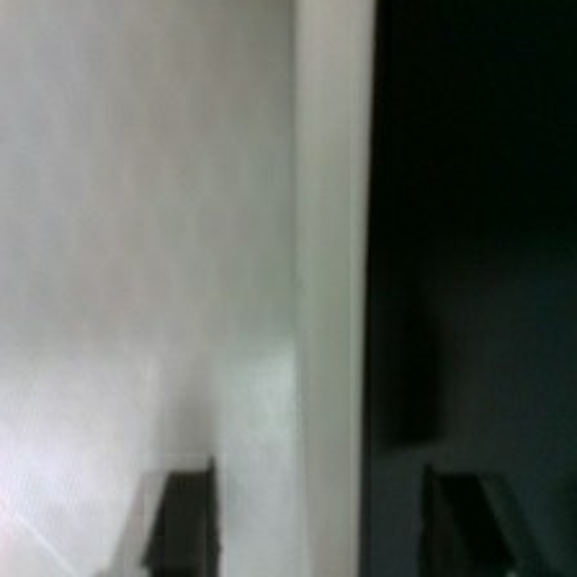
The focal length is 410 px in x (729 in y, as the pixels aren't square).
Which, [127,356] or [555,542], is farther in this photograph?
[555,542]

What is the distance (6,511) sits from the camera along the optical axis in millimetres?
87

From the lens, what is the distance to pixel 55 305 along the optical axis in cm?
7.8

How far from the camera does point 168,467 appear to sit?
8.5 cm

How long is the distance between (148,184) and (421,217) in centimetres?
4.9

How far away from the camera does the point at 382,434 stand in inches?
3.19

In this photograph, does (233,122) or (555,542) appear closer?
(233,122)

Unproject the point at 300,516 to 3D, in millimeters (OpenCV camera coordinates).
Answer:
(2, 27, 85)

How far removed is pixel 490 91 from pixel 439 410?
0.04 meters

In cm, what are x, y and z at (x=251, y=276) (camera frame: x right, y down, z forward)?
(-0.8, -0.1, 8.0)

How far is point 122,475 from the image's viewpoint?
0.09 metres

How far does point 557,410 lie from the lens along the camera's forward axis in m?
0.10

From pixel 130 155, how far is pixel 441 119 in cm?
5.5

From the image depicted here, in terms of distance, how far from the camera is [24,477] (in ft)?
0.28

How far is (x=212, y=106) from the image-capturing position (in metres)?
0.07

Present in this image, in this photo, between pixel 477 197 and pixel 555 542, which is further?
pixel 555 542

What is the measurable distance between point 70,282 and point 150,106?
0.98 inches

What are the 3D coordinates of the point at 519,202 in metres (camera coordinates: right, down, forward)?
(0.046, -0.009, 0.083)

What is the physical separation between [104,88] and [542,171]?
0.08m

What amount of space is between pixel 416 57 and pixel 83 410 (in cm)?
7.4

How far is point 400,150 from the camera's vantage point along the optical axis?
6.9cm
